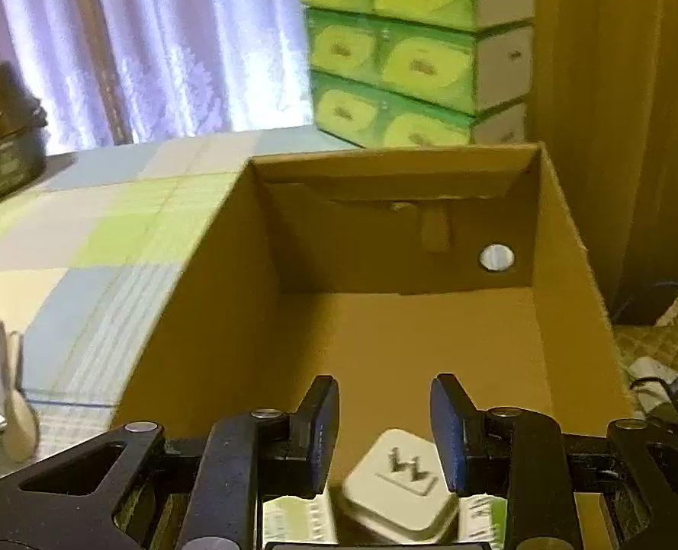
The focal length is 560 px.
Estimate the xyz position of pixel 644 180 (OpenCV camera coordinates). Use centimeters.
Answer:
(46.2, -14.1, 77.1)

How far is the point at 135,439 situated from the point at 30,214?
0.683 metres

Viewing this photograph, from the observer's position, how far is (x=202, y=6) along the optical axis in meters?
1.447

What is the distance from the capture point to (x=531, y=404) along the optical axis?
36.0 cm

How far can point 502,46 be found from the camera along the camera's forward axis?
0.491 metres

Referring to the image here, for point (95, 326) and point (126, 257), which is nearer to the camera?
point (95, 326)

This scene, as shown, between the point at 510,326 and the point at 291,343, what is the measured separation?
16.7 centimetres

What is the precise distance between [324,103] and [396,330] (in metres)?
0.363

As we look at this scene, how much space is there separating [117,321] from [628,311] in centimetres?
83.7

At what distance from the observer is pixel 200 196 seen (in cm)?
63.3

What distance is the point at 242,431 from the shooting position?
3.82 inches

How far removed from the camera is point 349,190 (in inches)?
16.05

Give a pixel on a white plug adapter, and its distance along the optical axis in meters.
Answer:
[398, 494], 0.291 meters

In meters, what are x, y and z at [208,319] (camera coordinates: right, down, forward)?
(-0.078, 0.027, 0.337)

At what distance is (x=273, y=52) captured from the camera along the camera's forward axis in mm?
1516

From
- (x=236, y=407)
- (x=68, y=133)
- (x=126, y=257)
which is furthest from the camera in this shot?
(x=68, y=133)

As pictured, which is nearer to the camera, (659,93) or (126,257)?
(126,257)

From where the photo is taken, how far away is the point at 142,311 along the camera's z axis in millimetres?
489
